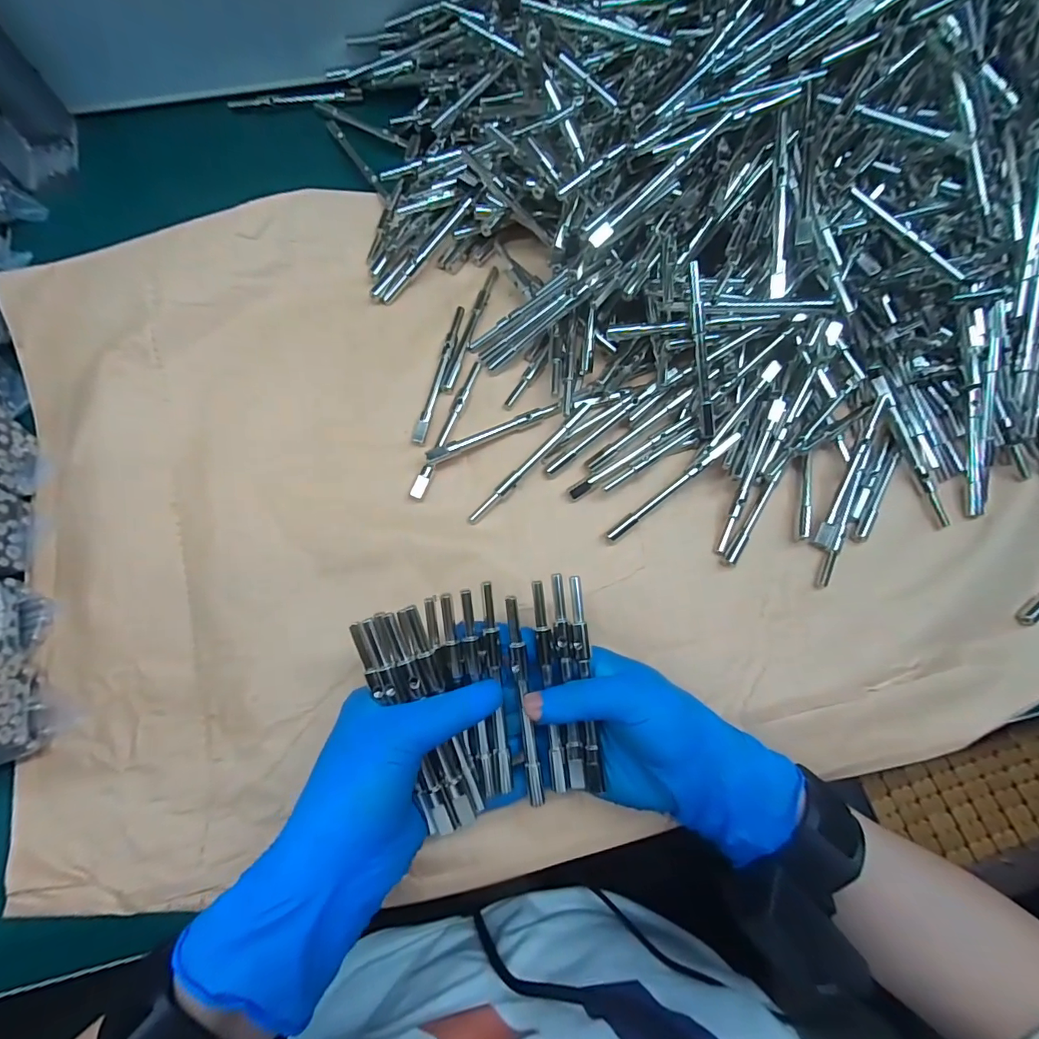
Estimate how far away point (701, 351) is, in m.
0.325
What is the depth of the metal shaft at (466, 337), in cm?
36.8
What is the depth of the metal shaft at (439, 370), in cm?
35.6
